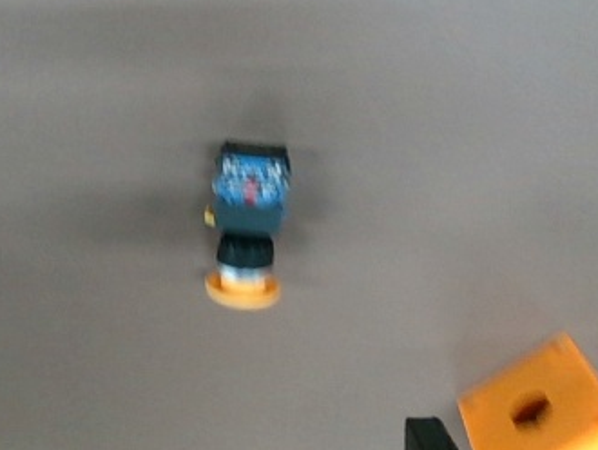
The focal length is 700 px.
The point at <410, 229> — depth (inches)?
14.6 in
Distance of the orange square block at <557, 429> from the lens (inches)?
13.5 in
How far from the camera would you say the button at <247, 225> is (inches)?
13.5 in
